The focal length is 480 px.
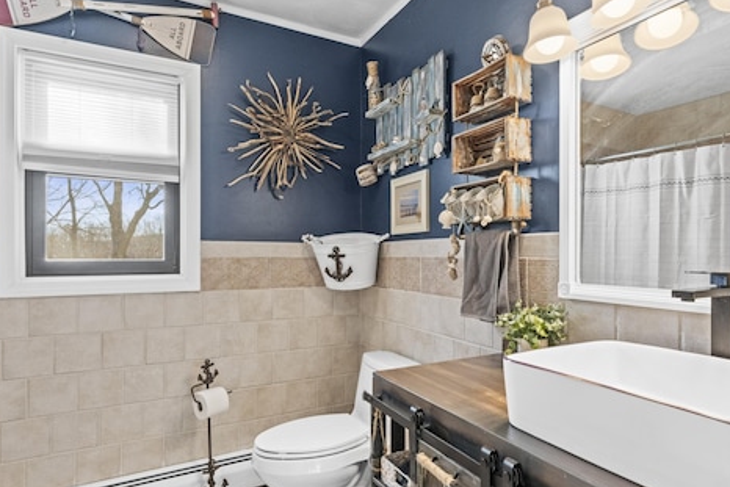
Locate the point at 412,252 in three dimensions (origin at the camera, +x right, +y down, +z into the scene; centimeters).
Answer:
(25, 5, 243)

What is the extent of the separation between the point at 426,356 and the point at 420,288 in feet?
1.07

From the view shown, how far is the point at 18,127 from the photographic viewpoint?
2.30 metres

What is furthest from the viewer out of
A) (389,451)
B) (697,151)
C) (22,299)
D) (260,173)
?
(260,173)

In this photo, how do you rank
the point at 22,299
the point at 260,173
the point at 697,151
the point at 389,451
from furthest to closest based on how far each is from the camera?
the point at 260,173 > the point at 22,299 > the point at 389,451 > the point at 697,151

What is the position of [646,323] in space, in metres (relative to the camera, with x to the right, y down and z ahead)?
(0.78, 0.22, 1.27)

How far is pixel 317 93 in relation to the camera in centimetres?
292

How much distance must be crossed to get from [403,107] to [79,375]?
203 cm

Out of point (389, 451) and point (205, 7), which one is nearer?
point (389, 451)

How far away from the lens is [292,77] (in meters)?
2.85

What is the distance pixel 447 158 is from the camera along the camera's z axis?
2.18 metres

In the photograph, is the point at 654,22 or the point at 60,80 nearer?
the point at 654,22

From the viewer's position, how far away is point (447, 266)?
2.13 metres

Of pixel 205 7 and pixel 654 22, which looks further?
pixel 205 7

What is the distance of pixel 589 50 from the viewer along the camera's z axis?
4.83 ft

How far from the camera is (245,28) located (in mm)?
2743

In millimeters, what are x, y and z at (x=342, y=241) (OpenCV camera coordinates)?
(-118, -8, 2703)

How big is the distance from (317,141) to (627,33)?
6.02 ft

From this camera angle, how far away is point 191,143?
8.58 ft

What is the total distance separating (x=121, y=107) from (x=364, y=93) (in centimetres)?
132

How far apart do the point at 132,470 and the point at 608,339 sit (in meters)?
2.30

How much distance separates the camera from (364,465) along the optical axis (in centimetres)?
219

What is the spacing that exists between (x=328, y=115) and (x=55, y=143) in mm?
1365
